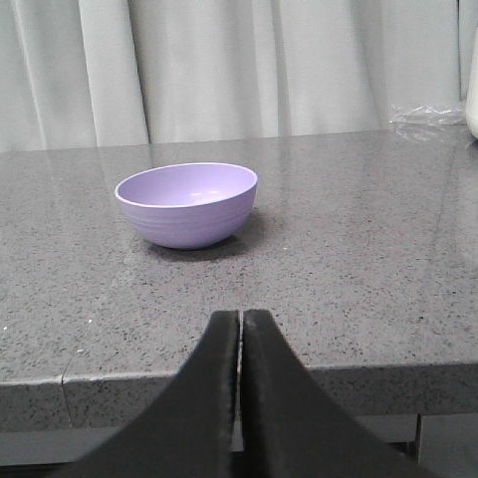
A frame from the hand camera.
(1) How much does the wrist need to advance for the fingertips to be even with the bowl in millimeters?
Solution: about 277 mm
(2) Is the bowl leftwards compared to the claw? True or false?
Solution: true
